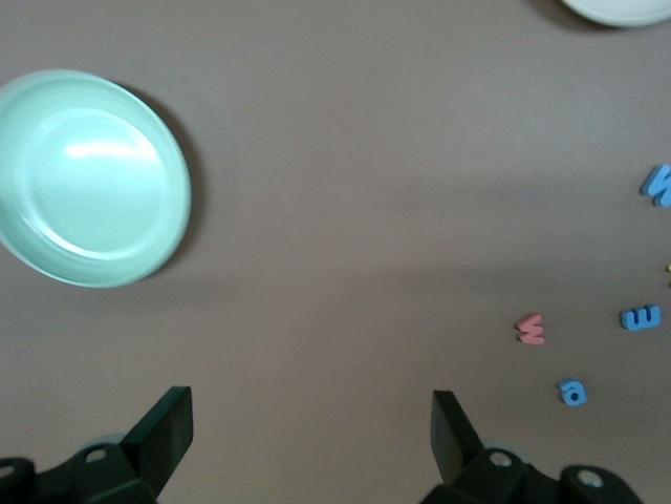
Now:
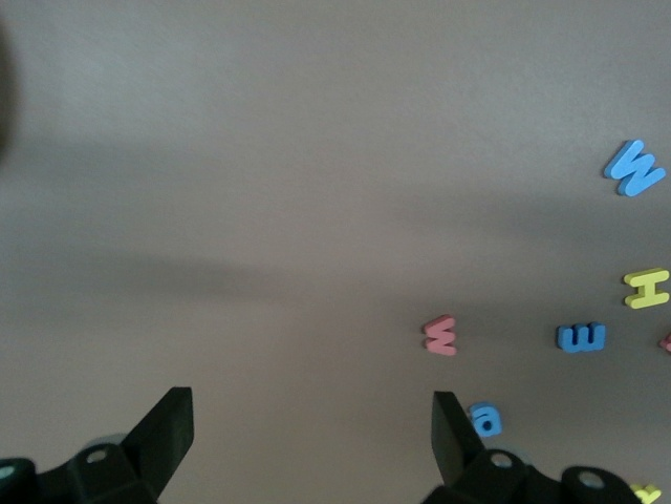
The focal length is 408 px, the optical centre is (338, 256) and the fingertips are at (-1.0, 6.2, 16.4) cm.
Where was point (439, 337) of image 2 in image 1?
[530, 331]
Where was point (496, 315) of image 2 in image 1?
[571, 308]
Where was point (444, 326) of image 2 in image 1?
[532, 321]
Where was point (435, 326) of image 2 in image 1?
[526, 322]
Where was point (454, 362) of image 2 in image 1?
[544, 349]
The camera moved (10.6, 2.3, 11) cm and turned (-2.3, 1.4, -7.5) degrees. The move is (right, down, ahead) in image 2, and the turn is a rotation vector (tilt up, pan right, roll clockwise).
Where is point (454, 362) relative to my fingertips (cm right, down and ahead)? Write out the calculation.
Match in image 1: (544, 349)
Lens distortion: small
Corrected for the turn = (544, 349) rotated by (2.3, -1.4, 7.5) degrees = (517, 356)
Parallax in x = 517 - 454 = 63 px
Pixels from centre = 517 - 338 = 179 px
Depth = (focal length * move right - pixels from centre * move ahead) / parallax = (408 * 10.6 - 179 * 11) / 63 = (4324.8 - 1969) / 63 = 2355.8 / 63 = 37.4 cm
Right of the camera = (x - centre x) * depth / focal length = (454 - 338) * 37.4 / 408 = 10.6 cm
Down from the camera = (y - centre y) * depth / focal length = (362 - 256) * 37.4 / 408 = 9.7 cm
From the fingertips = (right, down, depth) - fingertips = (10.6, 9.7, 37.4) - (-1.0, 6.2, 16.4) = (11.6, 3.5, 21.0) cm
Between the fingers? no
